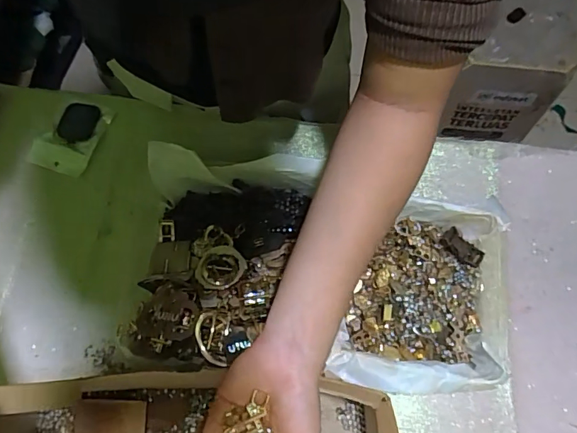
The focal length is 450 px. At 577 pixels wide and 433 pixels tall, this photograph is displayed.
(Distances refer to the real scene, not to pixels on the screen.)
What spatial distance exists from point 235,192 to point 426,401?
287mm

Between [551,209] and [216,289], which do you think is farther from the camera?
[551,209]

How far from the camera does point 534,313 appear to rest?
1.581 feet

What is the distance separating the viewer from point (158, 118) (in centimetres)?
53.5

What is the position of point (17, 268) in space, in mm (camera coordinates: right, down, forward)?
(-285, 55, 479)

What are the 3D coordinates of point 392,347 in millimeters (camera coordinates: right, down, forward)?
(98, 123, 427)

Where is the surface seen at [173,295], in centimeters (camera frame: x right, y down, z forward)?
(-10.8, 7.4, 42.5)

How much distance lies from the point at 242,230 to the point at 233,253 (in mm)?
25

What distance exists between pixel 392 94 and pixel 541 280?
0.316 metres

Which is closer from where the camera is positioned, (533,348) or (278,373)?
(278,373)

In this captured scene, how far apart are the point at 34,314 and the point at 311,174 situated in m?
0.316

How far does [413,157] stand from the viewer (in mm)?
328

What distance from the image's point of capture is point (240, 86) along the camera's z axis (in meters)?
0.386

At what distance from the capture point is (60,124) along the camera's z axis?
1.717 feet

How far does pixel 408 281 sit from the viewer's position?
1.454 ft

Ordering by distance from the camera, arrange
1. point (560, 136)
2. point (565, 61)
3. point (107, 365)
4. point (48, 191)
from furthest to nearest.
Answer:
1. point (560, 136)
2. point (565, 61)
3. point (48, 191)
4. point (107, 365)

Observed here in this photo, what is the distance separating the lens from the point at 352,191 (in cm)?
32.8

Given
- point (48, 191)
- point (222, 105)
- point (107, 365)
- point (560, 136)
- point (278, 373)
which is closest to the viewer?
point (278, 373)

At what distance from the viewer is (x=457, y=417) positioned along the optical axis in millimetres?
450

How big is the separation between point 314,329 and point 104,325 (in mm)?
253

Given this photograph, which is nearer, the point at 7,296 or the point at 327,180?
the point at 327,180

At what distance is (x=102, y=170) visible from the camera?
0.516 meters

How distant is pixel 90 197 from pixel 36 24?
0.822 meters
